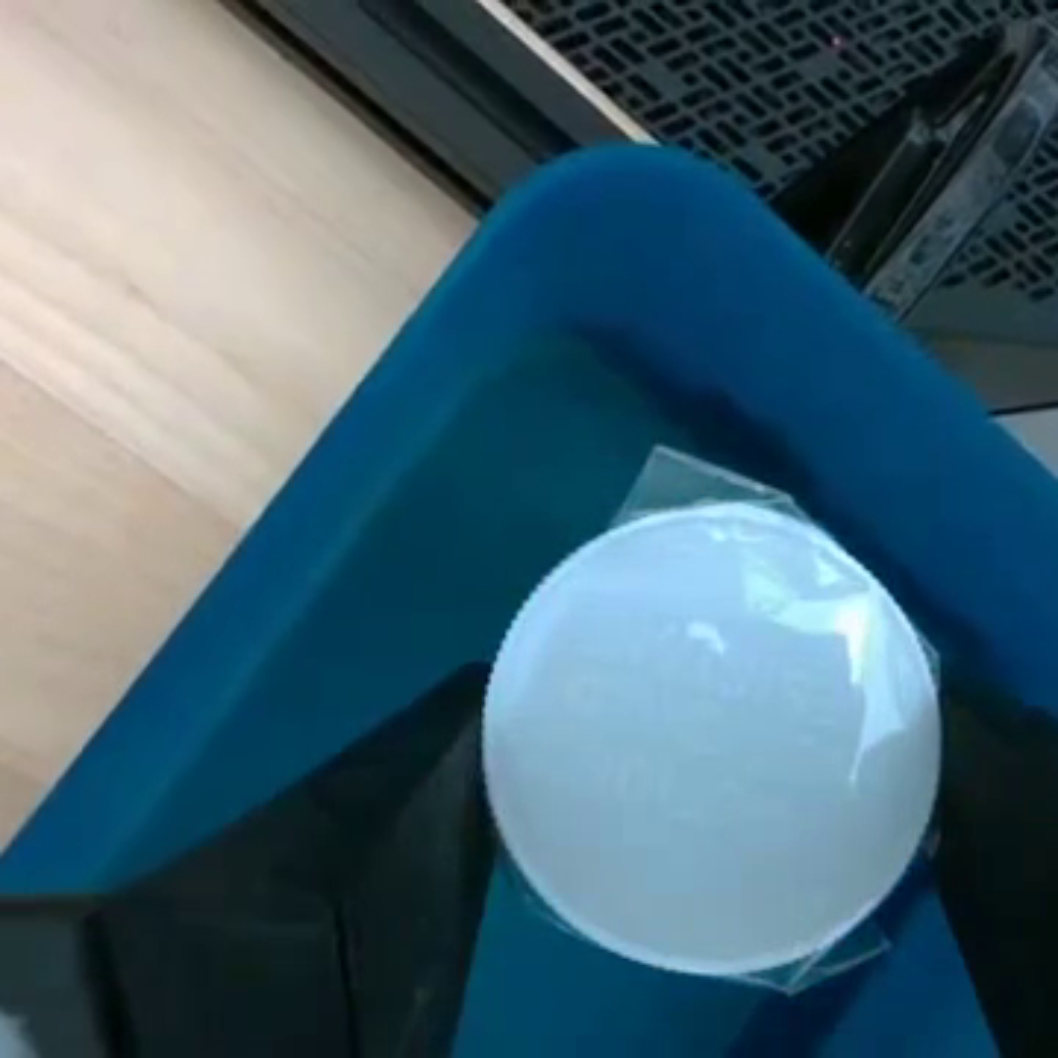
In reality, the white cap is 4.6 cm wide.
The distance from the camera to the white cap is 9.2 cm.
